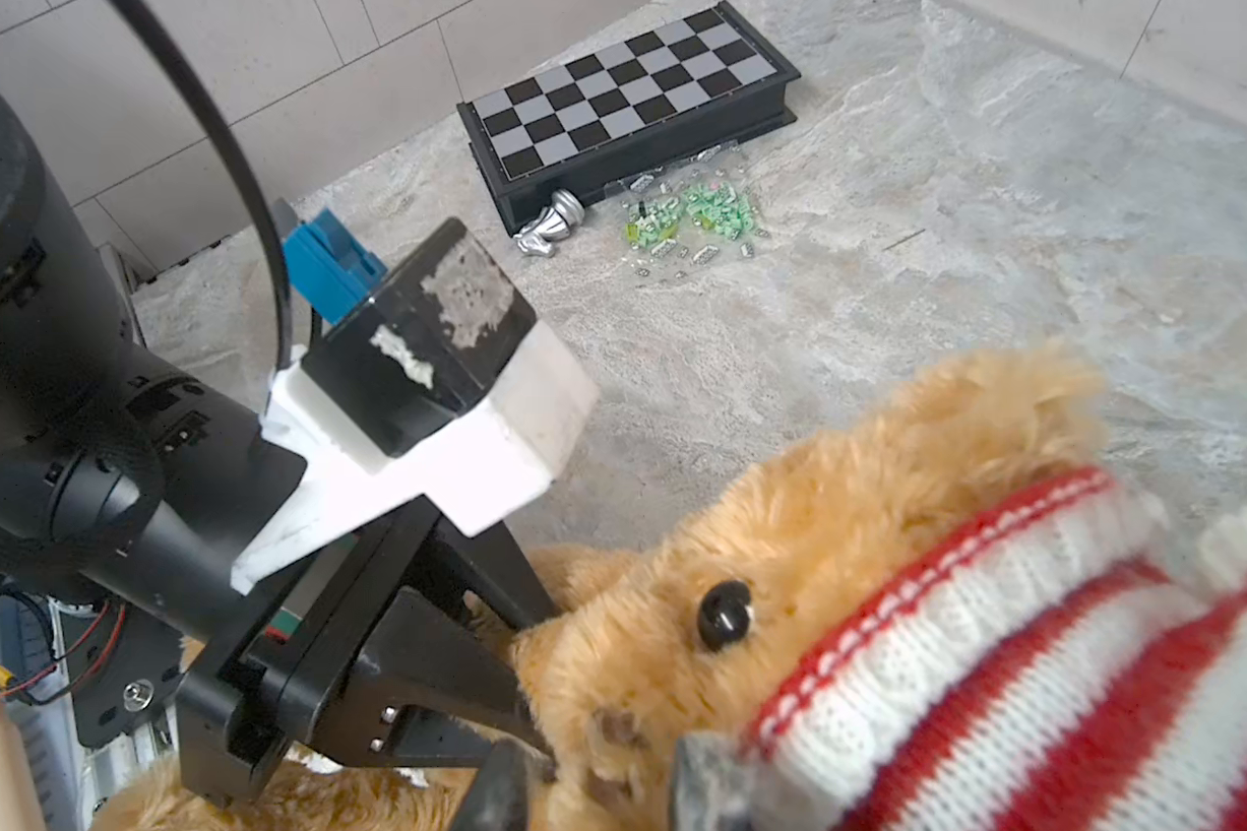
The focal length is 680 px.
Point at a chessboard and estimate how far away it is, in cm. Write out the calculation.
Location: (671, 92)
Opposite edges: (480, 171), (777, 52)
Size in the image = sqrt((777 - 480)**2 + (171 - 52)**2) = 320 px
Physical size ~ 25.1 cm
Depth = focal length * physical size / size in the image = 680 * 25.1 / 320 = 53.3 cm
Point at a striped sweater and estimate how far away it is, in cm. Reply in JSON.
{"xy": [1071, 753], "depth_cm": 8.4}
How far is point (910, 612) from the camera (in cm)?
9.6
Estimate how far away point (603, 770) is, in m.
0.118
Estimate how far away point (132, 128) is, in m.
0.567
